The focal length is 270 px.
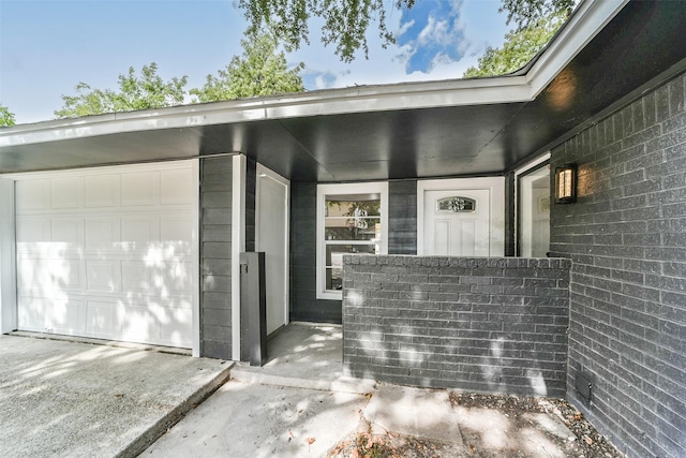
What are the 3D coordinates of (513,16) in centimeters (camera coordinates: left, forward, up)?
(-244, 384, 302)

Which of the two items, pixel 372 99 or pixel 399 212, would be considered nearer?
pixel 372 99

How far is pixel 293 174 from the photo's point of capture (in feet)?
13.2

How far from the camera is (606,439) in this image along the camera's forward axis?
1.87 metres

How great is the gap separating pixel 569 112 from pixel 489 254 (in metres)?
2.37

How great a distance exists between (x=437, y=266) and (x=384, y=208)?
1.88m

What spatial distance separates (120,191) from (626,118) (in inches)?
202

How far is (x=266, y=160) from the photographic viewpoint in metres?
3.31

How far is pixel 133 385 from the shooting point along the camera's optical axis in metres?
2.52

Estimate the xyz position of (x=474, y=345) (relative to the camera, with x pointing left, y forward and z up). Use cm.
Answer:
(-121, 247, -107)

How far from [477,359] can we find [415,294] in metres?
0.80

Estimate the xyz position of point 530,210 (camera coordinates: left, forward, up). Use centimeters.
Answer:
(-227, 326, 22)

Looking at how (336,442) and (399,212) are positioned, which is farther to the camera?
(399,212)

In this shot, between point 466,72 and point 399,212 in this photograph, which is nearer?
point 399,212

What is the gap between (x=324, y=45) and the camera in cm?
377

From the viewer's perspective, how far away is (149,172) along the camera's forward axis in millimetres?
3432

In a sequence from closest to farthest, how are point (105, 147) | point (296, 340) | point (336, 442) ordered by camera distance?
point (336, 442), point (105, 147), point (296, 340)

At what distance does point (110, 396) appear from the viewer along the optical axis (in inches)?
93.0

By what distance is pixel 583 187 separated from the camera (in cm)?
217

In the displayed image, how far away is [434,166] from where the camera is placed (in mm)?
3547

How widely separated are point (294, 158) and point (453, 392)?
9.60 feet

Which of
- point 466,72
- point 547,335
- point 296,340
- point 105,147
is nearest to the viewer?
point 547,335

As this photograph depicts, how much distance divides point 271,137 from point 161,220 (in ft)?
6.56
